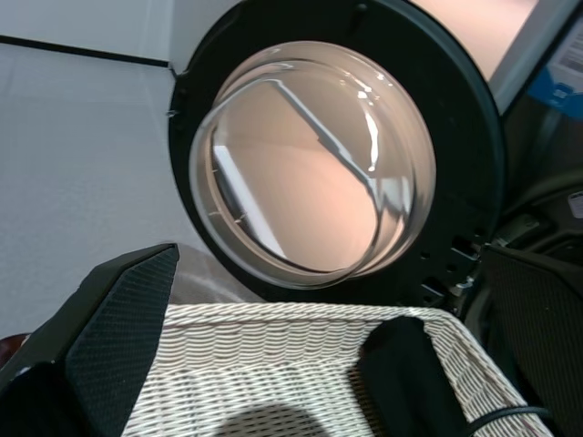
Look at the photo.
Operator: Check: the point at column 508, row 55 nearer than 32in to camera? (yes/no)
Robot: yes
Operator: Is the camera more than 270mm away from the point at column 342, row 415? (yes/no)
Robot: yes
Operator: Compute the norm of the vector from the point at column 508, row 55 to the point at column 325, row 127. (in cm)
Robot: ~19.5cm
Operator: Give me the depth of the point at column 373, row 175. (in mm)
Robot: ~365mm
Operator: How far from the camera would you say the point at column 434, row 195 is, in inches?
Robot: ~14.5in
